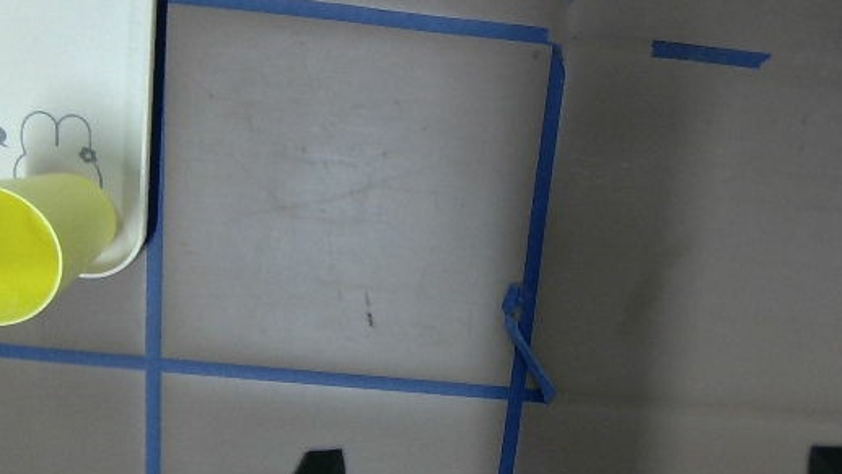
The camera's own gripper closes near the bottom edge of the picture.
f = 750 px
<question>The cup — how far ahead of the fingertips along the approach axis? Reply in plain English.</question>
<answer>To be level with the cup, the gripper must still advance 24.1 cm.</answer>
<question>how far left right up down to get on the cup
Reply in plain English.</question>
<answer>In its own frame, the gripper should go toward the cup by 25.9 cm to the left and 1.5 cm up.</answer>
